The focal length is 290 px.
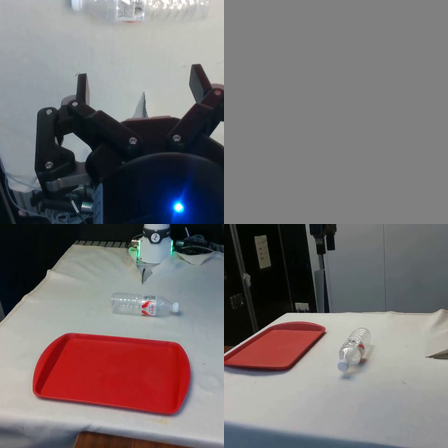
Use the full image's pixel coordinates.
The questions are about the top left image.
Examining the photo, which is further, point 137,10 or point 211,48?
point 211,48

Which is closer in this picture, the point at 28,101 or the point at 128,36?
the point at 128,36

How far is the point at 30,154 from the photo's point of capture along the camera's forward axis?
78.2cm

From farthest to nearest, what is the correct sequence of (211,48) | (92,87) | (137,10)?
(92,87), (211,48), (137,10)

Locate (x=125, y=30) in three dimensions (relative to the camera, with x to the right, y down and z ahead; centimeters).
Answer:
(2.7, -15.7, 56.6)

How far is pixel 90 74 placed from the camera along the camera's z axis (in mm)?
627

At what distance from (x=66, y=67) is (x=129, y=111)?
0.185m

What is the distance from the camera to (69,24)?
21.82 inches

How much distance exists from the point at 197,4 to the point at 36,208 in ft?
2.515

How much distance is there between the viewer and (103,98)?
67.1cm

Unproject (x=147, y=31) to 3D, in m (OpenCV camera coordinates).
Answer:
(0.068, -0.155, 0.569)

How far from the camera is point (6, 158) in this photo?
2.583 feet

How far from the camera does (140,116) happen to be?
0.709 m

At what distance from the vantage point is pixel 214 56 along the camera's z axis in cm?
61.1

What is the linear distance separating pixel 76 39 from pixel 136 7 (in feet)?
0.490

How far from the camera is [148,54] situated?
60.3cm

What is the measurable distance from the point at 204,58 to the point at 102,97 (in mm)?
232
